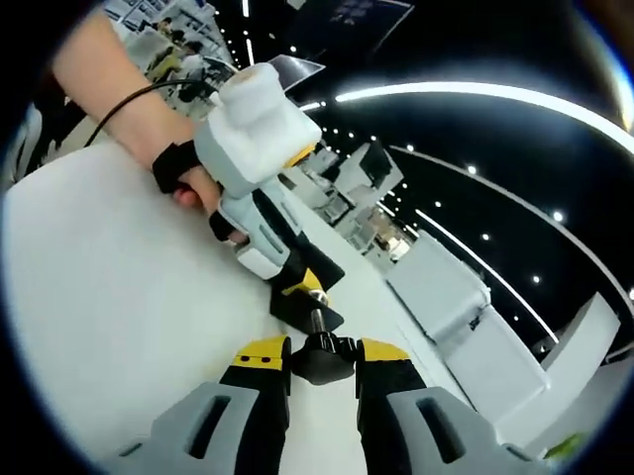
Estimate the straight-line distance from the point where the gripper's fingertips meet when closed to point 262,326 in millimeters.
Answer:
55

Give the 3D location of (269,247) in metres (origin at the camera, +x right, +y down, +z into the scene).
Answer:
(-0.040, 0.007, 0.147)

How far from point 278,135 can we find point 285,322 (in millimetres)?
131

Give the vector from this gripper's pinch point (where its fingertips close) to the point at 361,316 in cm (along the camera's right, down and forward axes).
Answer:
(4.6, 7.0, 19.3)

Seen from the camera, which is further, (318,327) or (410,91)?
(410,91)

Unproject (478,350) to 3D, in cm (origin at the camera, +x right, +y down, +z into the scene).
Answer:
(48.4, 35.4, 45.7)

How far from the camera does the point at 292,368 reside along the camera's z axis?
0.316ft

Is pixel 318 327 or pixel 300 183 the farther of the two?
pixel 300 183

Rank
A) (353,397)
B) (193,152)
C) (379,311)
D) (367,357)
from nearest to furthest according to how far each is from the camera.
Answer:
(367,357)
(193,152)
(353,397)
(379,311)

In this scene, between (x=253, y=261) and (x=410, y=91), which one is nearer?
(x=253, y=261)

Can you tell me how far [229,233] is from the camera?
0.14 meters

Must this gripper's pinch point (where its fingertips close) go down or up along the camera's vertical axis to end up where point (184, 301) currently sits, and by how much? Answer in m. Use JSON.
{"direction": "up", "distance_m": 0.021}

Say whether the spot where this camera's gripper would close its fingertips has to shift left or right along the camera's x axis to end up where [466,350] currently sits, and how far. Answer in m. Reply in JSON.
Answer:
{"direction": "right", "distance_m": 0.444}

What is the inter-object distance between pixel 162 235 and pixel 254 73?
11.5 centimetres

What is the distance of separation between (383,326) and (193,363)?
362mm

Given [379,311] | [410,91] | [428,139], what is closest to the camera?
[379,311]

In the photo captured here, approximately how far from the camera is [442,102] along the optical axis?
212.4 centimetres

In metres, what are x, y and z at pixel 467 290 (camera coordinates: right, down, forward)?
(0.487, 0.178, 0.588)

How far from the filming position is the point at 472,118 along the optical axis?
1.90 metres

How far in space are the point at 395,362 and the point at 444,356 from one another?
0.71 meters

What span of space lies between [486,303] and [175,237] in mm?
849

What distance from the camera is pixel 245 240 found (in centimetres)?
14.5

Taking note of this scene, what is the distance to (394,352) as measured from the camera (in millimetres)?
82

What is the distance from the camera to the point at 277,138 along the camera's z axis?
0.359ft

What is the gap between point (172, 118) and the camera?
108 millimetres

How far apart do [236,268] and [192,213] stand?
0.06 m

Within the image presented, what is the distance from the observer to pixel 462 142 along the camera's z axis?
8.031 ft
